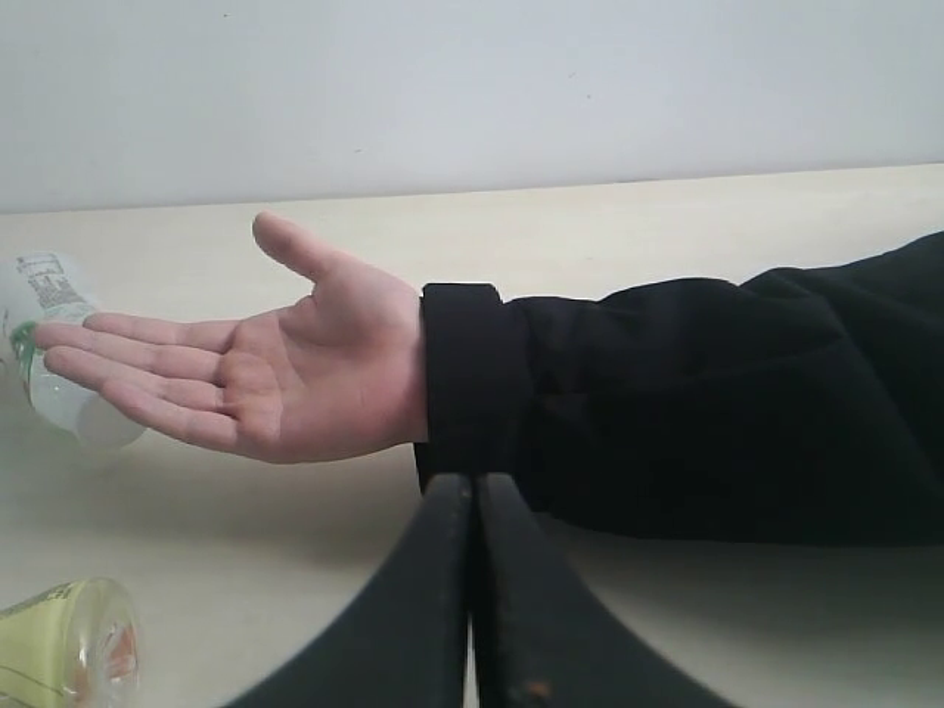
Does the TCP fall short of the palm @ (252, 370) after 10 cm along its heading?

yes

What's the distance between the gripper's fingertips and the white-green bottle @ (37, 295)? Give it in cm.

40.4 cm

Should the TCP slide left or right to align with the palm @ (252, 370)?

left

